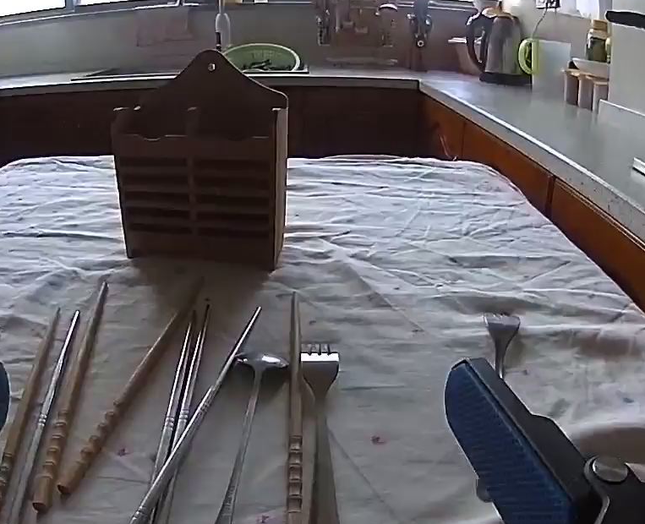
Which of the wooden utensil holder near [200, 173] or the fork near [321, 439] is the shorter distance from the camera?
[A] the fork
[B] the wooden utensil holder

[A]

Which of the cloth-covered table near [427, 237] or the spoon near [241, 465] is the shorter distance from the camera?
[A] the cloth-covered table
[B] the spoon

[B]

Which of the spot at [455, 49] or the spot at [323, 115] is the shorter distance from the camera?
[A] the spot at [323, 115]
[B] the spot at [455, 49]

[A]

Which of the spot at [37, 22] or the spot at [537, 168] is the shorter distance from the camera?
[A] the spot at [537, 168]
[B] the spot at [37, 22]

[A]

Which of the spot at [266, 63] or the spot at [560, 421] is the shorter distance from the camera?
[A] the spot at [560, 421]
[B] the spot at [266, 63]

[A]

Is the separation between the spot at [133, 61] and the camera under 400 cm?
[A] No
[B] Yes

[B]

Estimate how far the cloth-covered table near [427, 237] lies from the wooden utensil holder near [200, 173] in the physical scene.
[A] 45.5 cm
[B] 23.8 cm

[B]

